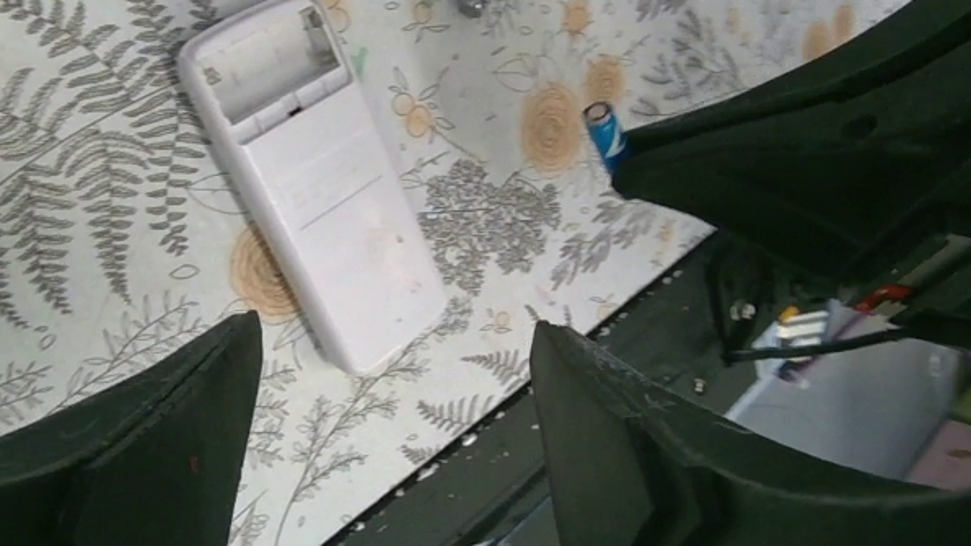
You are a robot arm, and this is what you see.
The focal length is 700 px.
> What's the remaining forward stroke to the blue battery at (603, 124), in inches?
Around 3.9 in to go.
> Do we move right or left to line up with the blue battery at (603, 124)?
Pretty sure it's right.
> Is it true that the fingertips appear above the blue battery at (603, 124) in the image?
No.
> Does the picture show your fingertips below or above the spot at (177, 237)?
In the picture, the fingertips are below the spot at (177, 237).
